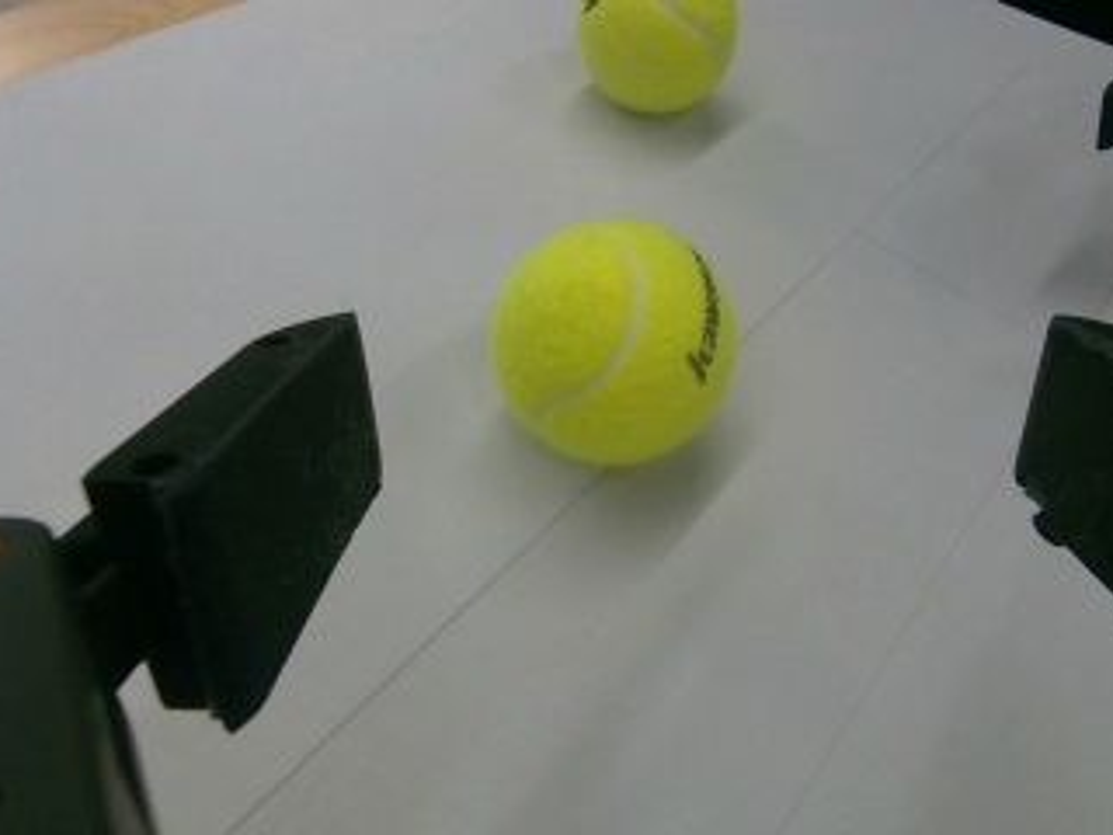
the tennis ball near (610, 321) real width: 2.4 inches
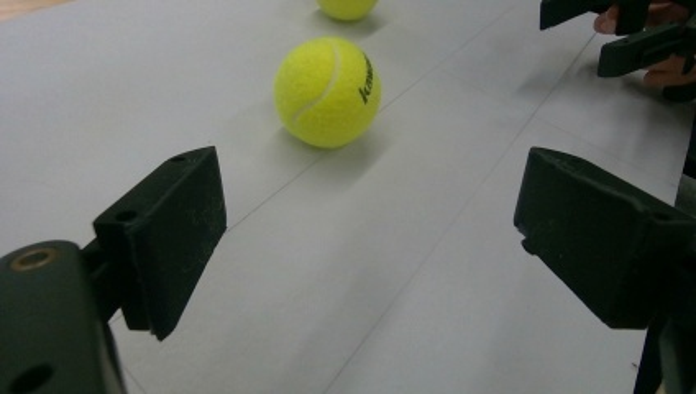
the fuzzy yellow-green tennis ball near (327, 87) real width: 2.4 inches
